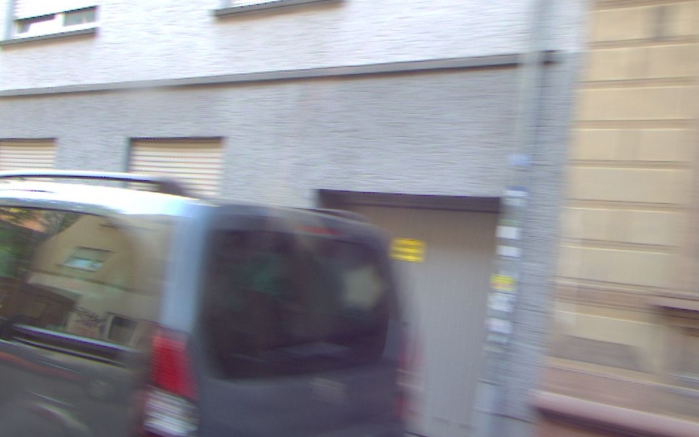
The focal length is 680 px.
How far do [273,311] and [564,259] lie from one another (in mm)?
3120

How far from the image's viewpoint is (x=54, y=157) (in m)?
10.1

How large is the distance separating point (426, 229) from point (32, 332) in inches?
164

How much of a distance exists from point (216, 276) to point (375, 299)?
0.85m

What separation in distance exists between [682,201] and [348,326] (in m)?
2.98

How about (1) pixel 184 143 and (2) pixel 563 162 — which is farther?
(1) pixel 184 143

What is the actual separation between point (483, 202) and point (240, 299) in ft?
12.4

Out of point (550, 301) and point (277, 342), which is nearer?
point (277, 342)

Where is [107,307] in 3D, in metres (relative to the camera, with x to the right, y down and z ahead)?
(-0.89, 0.33, 2.66)

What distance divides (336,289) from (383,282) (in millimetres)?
354

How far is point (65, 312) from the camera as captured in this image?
8.80 ft

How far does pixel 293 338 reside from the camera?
282 cm

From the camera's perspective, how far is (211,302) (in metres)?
2.49

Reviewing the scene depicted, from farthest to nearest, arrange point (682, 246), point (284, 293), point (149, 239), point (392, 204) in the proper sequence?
point (392, 204), point (682, 246), point (284, 293), point (149, 239)

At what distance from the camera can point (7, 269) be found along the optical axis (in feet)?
9.91

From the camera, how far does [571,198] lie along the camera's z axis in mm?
5213

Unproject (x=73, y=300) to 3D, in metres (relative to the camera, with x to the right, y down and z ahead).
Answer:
(-1.07, 0.32, 2.81)

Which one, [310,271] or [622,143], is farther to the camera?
[622,143]

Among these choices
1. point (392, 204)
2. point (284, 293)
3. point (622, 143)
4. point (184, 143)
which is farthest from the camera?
point (184, 143)

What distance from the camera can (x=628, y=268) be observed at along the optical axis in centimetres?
485

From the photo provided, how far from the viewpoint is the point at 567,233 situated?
17.0 ft

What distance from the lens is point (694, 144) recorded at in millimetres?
4672

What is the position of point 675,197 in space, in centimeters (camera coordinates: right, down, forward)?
(236, -16, 471)
